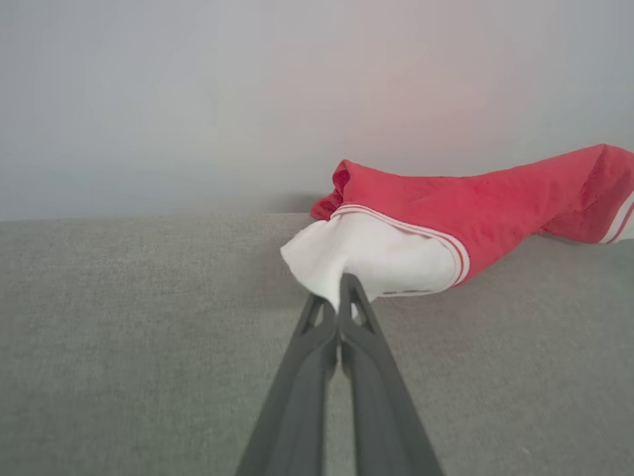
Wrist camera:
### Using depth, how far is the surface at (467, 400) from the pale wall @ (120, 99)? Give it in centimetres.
Roughly 40.8 cm

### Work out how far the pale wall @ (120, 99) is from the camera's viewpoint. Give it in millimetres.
Roughly 339 mm

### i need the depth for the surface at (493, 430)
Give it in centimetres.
Roughly 19.1 cm

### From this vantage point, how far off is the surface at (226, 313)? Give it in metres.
Roughly 0.216 m

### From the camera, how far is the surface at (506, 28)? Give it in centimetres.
Roughly 32.9 cm

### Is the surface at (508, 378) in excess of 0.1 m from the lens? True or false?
True

